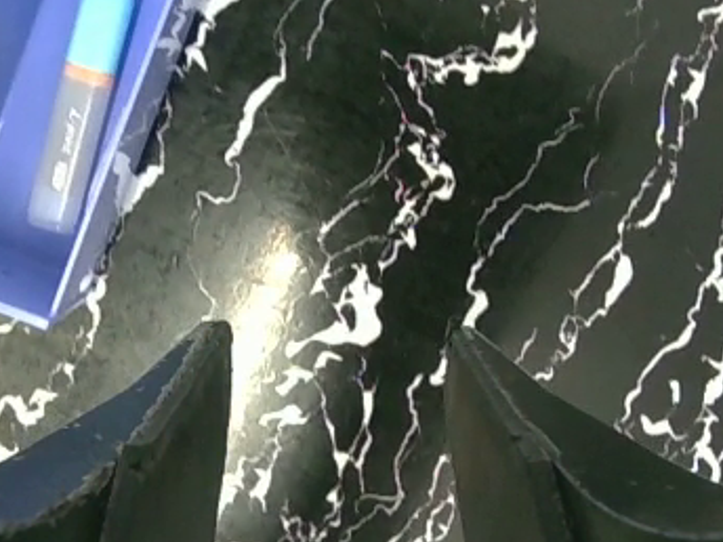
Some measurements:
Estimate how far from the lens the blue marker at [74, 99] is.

Roughly 37.3 centimeters from the viewpoint.

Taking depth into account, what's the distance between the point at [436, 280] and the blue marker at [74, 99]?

19.2 centimeters or so.

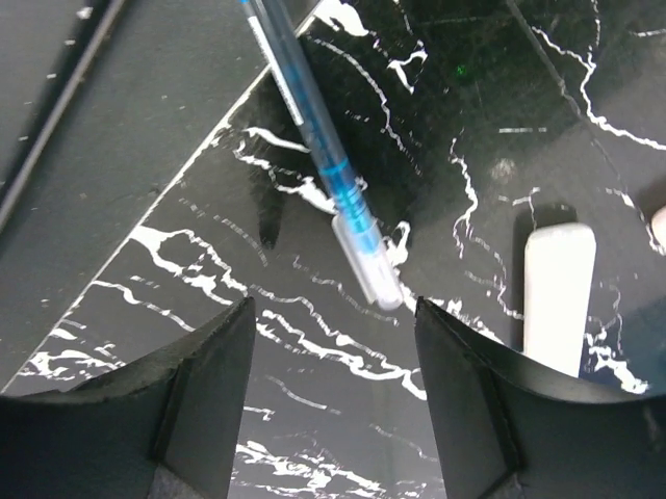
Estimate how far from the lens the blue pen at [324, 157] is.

Roughly 12.7 centimeters from the viewpoint.

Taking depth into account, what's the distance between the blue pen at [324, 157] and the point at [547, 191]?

7.9 centimeters or so.

